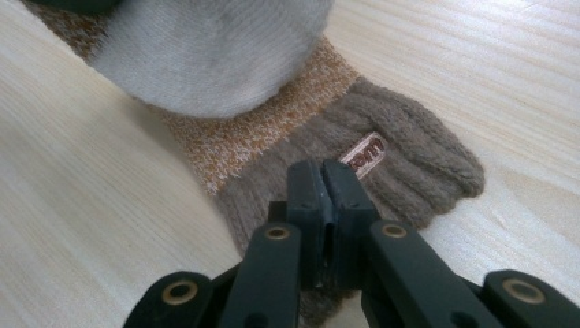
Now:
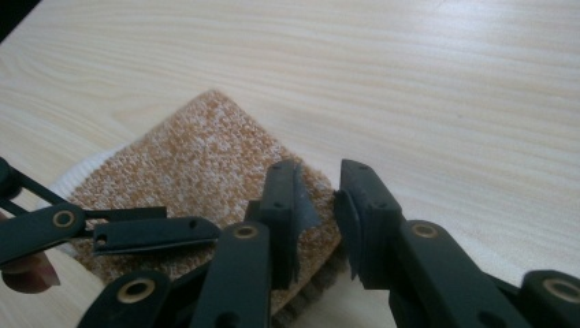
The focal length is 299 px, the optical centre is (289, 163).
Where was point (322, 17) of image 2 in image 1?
out of view
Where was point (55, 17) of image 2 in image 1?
out of view
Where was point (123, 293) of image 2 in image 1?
on the gripper
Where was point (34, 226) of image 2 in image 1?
on the gripper
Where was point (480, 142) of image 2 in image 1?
out of view
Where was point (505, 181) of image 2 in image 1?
out of view
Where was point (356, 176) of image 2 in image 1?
on the gripper
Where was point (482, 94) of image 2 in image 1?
out of view
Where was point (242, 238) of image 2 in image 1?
on the gripper
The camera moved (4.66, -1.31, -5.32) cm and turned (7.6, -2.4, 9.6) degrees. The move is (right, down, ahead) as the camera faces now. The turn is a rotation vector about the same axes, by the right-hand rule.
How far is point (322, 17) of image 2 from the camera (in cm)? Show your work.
Match in image 1: out of view, so can't triangulate
Estimated depth ≈ 24.8 cm
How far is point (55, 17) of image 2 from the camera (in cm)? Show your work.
Match in image 1: out of view, so can't triangulate
Estimated depth ≈ 38.6 cm
